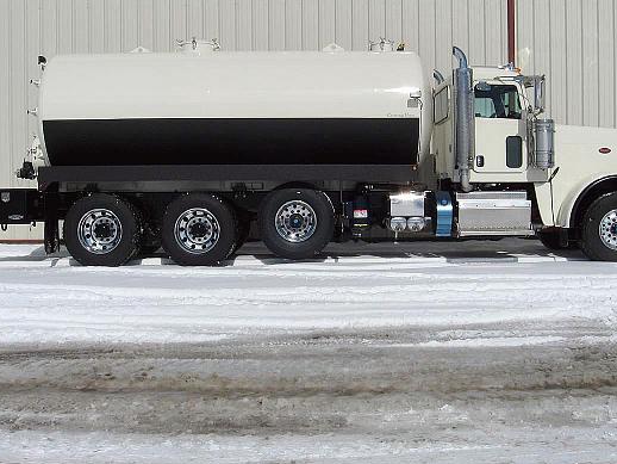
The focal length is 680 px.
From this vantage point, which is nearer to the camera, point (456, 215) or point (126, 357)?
point (126, 357)

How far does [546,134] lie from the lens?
10.2 meters

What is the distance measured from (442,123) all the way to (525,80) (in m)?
1.41

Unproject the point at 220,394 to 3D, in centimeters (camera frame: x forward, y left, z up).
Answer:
(473, 60, -111)

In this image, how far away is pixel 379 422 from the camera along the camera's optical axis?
4194mm

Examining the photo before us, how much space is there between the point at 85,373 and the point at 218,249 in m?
5.40

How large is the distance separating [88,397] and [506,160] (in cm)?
781

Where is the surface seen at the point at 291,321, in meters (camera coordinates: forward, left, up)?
(6.84, 0.17, -0.89)

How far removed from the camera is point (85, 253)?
34.7 ft

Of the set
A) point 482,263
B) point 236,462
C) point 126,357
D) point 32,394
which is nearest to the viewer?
point 236,462

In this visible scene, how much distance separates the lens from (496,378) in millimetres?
5024

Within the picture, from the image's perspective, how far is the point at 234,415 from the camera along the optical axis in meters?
4.32

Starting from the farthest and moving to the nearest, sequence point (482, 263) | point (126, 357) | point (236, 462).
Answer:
1. point (482, 263)
2. point (126, 357)
3. point (236, 462)

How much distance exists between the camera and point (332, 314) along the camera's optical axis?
7.08 m

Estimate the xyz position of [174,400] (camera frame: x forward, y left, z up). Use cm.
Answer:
(462, 90, -112)

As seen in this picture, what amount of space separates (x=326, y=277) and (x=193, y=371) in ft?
13.4

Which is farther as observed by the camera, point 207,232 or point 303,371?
point 207,232

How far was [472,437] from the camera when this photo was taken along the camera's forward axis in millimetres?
3981

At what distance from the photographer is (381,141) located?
33.9ft

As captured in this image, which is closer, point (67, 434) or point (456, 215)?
point (67, 434)

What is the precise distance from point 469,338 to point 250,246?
7.67 m

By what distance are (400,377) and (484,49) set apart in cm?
1024

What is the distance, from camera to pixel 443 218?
1061 centimetres
